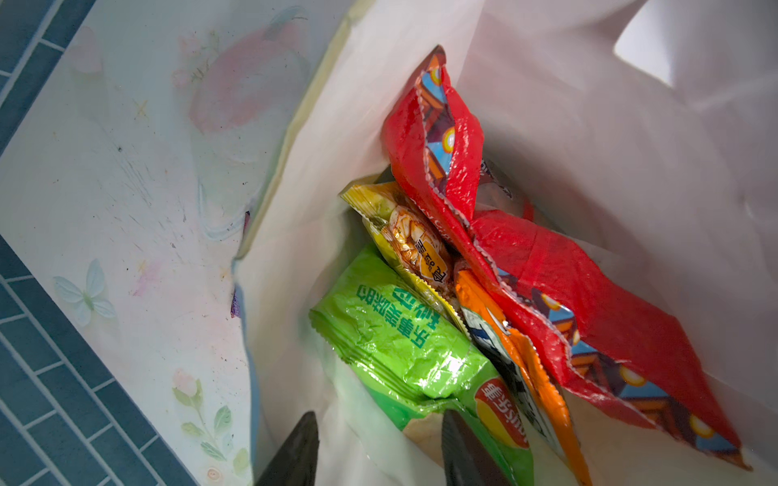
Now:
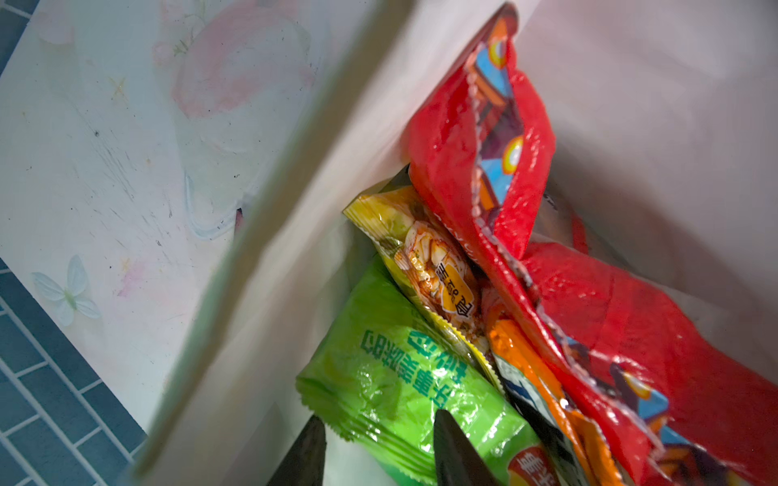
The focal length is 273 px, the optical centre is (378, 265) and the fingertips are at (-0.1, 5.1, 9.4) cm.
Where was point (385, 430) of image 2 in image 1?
[377, 360]
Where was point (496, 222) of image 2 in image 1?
[447, 188]
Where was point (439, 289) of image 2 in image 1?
[418, 259]
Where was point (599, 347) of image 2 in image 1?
[524, 277]
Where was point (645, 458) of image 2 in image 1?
[562, 358]
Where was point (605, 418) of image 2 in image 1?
[532, 330]
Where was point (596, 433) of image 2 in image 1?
[529, 345]
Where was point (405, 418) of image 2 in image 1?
[392, 352]
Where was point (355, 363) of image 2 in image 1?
[352, 305]
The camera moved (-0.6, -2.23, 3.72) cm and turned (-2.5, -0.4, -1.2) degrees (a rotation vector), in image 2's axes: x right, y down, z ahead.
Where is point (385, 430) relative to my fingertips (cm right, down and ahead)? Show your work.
Match in image 1: (377, 360)
Lens distortion: small
Without the rotation = (377, 360) rotated by (2.5, 0.4, 1.2) degrees = (377, 347)
Disparity in y = 347 - 430 = -83 px
Pixels from centre = 347 - 265 = 82 px
Depth = (focal length * move down - pixels from centre * move ahead) / disparity = (273 * (-2.23) - 82 * 3.72) / (-83) = (-608.79 - 305.04) / (-83) = -913.83 / (-83) = 11.0 cm
Right of the camera ≈ 0.3 cm
Down from the camera ≈ 6.2 cm
Offset = (right, down, depth) - fingertips = (0.3, 6.2, 11.0) - (-0.1, 5.1, 9.4) = (0.4, 1.1, 1.6) cm
Would the fingertips close on that exact spot? maybe
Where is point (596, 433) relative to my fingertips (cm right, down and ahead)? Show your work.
Match in image 1: (529, 345)
Lens distortion: small
Without the rotation = (529, 345) rotated by (2.5, 0.4, 1.2) degrees = (528, 336)
Disparity in y = 336 - 433 = -97 px
Pixels from centre = 336 - 265 = 71 px
Depth = (focal length * move down - pixels from centre * move ahead) / disparity = (273 * (-2.23) - 71 * 3.72) / (-97) = (-608.79 - 264.12) / (-97) = -872.91 / (-97) = 9.0 cm
Right of the camera ≈ 7.2 cm
Down from the camera ≈ 5.2 cm
Offset = (right, down, depth) - fingertips = (7.2, 5.2, 9.0) - (-0.1, 5.1, 9.4) = (7.3, 0.1, -0.4) cm
Would the fingertips close on that exact spot? no
